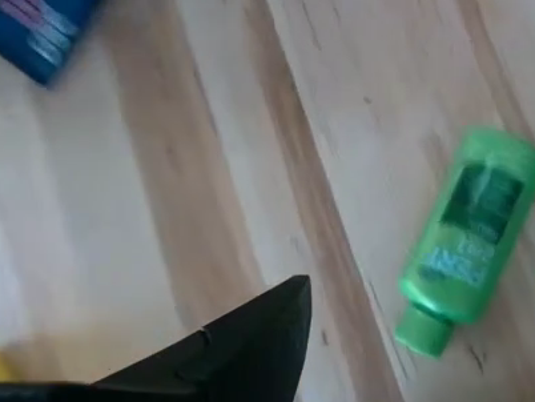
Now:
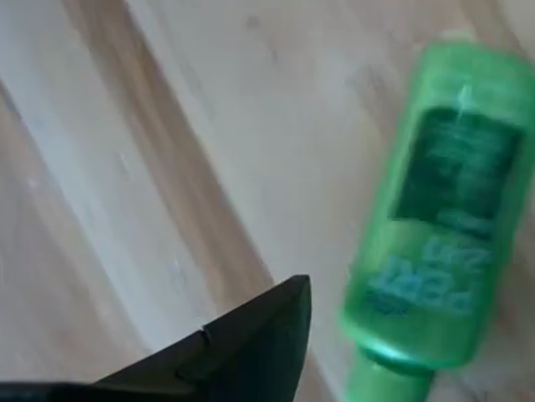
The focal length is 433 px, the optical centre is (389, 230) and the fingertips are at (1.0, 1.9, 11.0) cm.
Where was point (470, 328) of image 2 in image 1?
[479, 296]
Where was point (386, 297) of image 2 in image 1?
[431, 270]
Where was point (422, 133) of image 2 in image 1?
[462, 176]
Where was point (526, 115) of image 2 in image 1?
[526, 174]
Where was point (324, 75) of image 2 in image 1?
[404, 135]
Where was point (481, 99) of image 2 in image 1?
[499, 161]
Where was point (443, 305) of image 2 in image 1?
[465, 279]
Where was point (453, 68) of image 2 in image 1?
[484, 141]
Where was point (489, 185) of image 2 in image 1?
[500, 212]
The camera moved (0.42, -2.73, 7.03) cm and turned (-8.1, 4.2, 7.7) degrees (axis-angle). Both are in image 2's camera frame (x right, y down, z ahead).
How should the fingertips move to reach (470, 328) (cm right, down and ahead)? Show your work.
Same point in image 1: (479, 296)
Lens distortion: small
Corrected for the turn = (479, 296) rotated by (8.1, -4.2, -7.7) degrees = (449, 224)
Shift in y = 224 - 328 = -104 px
Pixels from centre = 224 - 230 = -6 px
Depth = (focal length · move down - pixels from centre · move ahead) / shift = (433 · (-2.73) - (-6) · 7.03) / (-104) = (-1182.09 - (-42.18)) / (-104) = -1139.91 / (-104) = 11.0 cm
Right of the camera = (x - centre x) · depth / focal length = (470 - 389) · 11.0 / 433 = 2.1 cm
Down from the camera = (y - centre y) · depth / focal length = (328 - 230) · 11.0 / 433 = 2.5 cm
From the fingertips = (right, down, depth) - fingertips = (2.1, 2.5, 11.0) - (1.0, 1.9, 11.0) = (1.1, 0.6, 0.0) cm
Between the fingers? yes
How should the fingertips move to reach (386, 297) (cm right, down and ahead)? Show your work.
Same point in image 1: (431, 270)
Lens distortion: small
Corrected for the turn = (431, 270) rotated by (8.1, -4.2, -7.7) degrees = (400, 205)
Shift in y = 205 - 297 = -92 px
Pixels from centre = 205 - 230 = -25 px
Depth = (focal length · move down - pixels from centre · move ahead) / shift = (433 · (-2.73) - (-25) · 7.03) / (-92) = (-1182.09 - (-175.75)) / (-92) = -1006.34 / (-92) = 10.9 cm
Right of the camera = (x - centre x) · depth / focal length = (386 - 389) · 10.9 / 433 = -0.1 cm
Down from the camera = (y - centre y) · depth / focal length = (297 - 230) · 10.9 / 433 = 1.7 cm
From the fingertips = (right, down, depth) - fingertips = (-0.1, 1.7, 10.9) - (1.0, 1.9, 11.0) = (-1.1, -0.2, -0.1) cm
Between the fingers? yes
